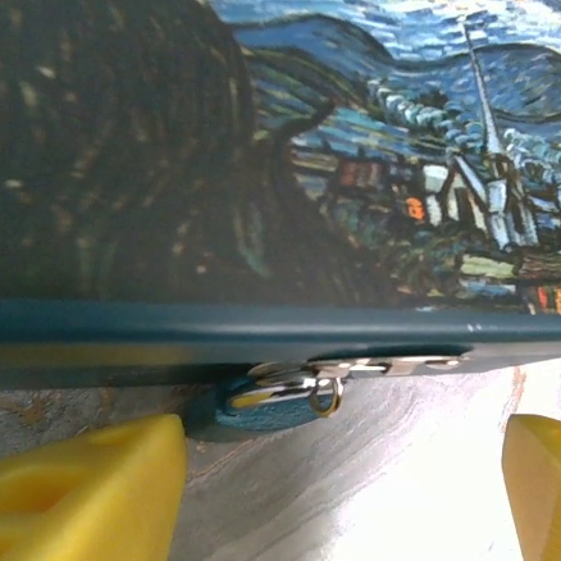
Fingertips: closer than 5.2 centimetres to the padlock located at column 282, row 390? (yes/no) Yes
